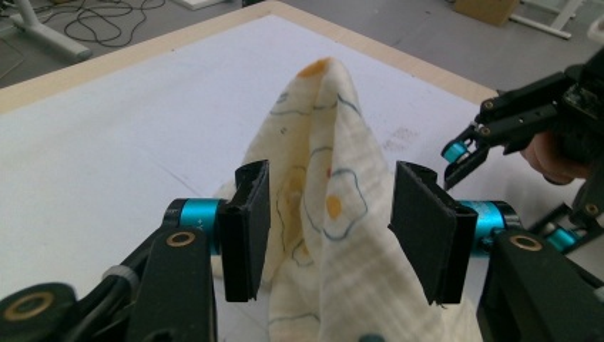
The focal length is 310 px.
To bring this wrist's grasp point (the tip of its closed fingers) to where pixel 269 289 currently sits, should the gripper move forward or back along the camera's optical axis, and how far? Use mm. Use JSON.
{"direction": "forward", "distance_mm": 84}

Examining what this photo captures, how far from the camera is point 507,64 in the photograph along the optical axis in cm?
203.3

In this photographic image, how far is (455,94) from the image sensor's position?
0.42m

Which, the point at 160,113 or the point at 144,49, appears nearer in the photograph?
the point at 160,113

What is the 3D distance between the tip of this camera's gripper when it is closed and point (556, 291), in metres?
0.07

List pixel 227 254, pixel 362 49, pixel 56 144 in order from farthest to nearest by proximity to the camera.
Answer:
pixel 362 49, pixel 56 144, pixel 227 254

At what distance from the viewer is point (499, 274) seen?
64 millimetres

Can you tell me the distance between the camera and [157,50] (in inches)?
15.60

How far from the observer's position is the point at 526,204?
0.956ft

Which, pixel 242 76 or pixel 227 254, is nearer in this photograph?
pixel 227 254

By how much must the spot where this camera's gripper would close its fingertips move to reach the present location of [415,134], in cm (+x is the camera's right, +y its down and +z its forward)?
(11.5, -4.7, 22.6)

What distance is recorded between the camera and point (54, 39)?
1.39 metres

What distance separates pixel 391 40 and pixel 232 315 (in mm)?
2141

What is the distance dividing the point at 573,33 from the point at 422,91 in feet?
10.82

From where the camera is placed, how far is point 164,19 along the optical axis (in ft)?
5.92

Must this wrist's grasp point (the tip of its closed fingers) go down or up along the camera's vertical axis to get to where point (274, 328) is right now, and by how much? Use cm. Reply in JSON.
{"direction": "down", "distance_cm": 8.6}

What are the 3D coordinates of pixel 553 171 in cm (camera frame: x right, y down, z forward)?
(19.8, 0.1, 24.1)

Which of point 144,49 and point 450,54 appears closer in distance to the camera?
point 144,49

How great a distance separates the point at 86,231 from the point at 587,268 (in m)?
0.39

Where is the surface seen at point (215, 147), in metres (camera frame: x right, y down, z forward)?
(-0.079, -0.021, 0.284)

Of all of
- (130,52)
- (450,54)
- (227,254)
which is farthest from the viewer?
(450,54)

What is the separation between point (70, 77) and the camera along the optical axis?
33.7 centimetres

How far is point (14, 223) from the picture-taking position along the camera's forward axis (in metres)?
0.21

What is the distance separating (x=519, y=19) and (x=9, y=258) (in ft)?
11.51

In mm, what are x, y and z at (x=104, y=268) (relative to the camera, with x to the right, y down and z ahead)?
(-128, 63, 198)

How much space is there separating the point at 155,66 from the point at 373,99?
0.26 metres

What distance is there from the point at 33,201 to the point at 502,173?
41.3 centimetres
